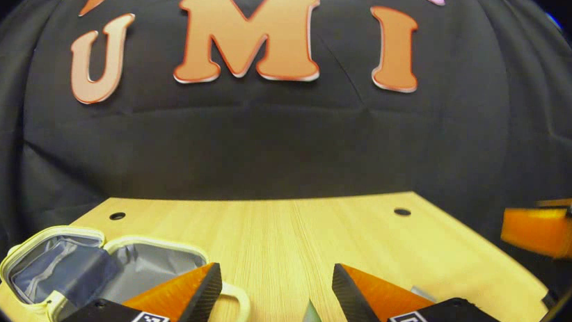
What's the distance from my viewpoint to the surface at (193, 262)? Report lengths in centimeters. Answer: 34.0
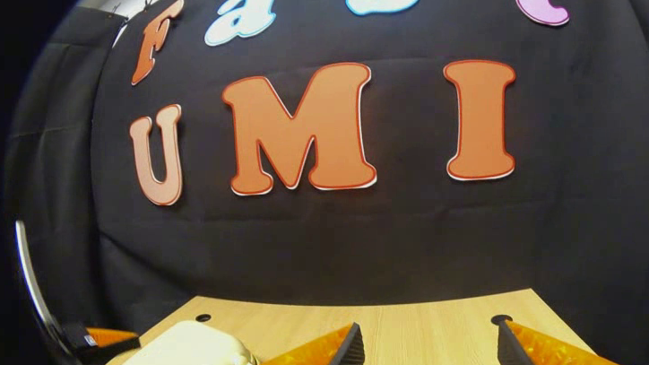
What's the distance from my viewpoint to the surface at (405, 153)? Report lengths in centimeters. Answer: 58.4
